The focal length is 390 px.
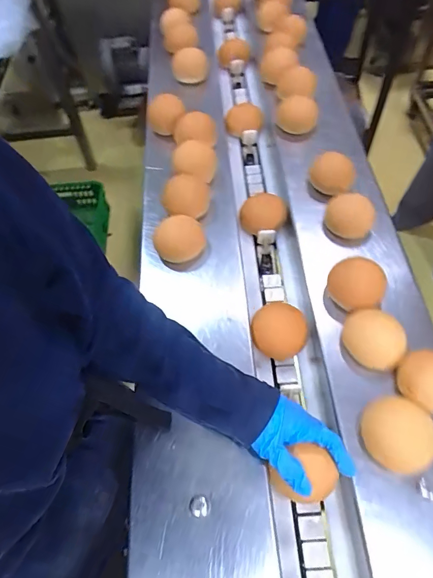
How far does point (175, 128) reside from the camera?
729mm

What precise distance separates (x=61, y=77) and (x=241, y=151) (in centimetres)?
137.5

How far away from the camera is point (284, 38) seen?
87.6cm

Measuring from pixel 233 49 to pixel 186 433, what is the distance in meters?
0.911

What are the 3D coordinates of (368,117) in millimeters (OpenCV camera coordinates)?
(653, -735, 1663)

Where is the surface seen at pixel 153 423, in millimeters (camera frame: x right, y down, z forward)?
(-75, 159, 461)

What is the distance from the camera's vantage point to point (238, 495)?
437 millimetres

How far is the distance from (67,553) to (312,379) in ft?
1.137

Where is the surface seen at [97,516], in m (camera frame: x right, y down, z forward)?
(-0.133, 0.255, 0.434)

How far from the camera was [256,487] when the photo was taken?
43.7 centimetres

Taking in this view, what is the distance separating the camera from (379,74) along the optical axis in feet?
7.235

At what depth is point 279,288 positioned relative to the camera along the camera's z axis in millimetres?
617

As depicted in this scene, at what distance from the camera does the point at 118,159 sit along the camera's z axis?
6.831 ft

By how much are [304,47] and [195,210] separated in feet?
1.957

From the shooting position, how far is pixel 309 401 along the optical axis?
1.713 feet

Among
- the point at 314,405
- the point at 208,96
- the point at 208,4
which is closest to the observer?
the point at 314,405

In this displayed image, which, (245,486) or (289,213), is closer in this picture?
(245,486)

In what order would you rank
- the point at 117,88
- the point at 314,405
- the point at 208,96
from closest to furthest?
the point at 314,405, the point at 208,96, the point at 117,88

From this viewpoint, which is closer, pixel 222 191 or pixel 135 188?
pixel 222 191

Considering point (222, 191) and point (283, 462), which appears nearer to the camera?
point (283, 462)

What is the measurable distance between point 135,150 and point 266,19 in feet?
4.002

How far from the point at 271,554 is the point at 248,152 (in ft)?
2.264

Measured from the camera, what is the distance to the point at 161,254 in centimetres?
59.6
